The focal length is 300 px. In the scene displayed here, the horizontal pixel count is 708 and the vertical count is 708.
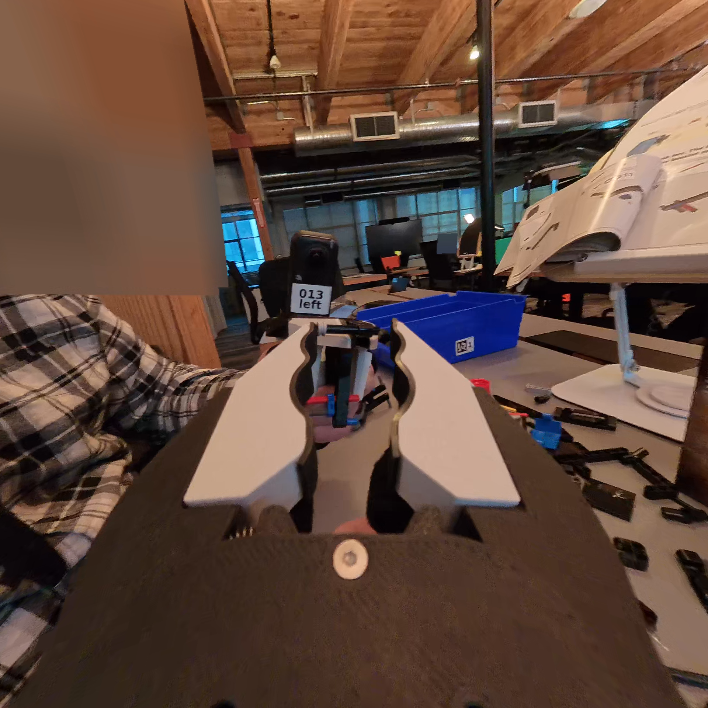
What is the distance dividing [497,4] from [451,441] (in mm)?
5347

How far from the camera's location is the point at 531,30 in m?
3.54

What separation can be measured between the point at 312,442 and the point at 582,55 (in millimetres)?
6750

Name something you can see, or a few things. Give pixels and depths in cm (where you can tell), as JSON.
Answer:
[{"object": "white stand", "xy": [620, 383], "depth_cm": 40.3}, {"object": "beam", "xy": [342, 394], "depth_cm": 17.7}, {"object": "red pin", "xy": [316, 400]}]

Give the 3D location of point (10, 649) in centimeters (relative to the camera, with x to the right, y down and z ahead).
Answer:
(-20.1, 17.3, 17.4)

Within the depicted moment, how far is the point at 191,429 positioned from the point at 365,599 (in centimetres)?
5.8

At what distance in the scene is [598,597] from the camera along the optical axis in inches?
1.91

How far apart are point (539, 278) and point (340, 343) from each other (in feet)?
8.71

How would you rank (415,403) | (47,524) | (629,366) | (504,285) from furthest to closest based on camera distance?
(504,285), (629,366), (47,524), (415,403)

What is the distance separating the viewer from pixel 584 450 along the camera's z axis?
29.0 centimetres

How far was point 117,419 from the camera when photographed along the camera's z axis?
36.6 cm

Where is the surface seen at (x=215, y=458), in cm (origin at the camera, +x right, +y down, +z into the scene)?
(-3.3, 2.5, 7.0)

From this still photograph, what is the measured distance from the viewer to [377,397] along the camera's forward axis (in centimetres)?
47.7

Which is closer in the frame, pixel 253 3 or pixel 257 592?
pixel 257 592

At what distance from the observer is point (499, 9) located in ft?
11.19

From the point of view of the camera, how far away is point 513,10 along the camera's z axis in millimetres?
3461

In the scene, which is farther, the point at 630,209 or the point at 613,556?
the point at 630,209

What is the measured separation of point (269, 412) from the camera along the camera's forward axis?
0.08m
